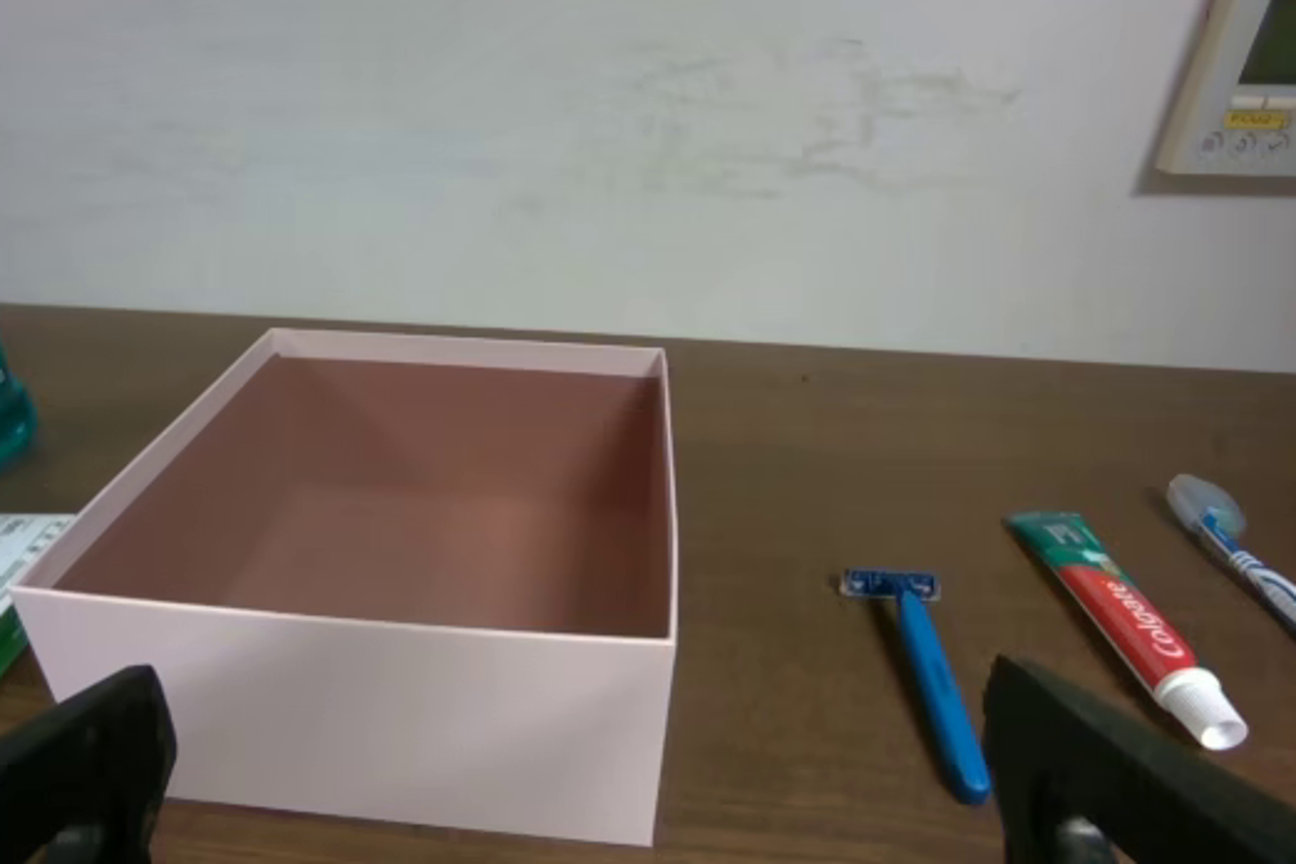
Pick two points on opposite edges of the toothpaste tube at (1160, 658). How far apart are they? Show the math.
Physical size ≈ 13.7 cm
Endpoints: (1037, 513), (1234, 746)
Size in the image = √((1234 - 1037)² + (746 - 513)²) = 305 px
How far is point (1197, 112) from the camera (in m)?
0.501
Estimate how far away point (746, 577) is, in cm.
38.1
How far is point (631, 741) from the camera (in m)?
0.231
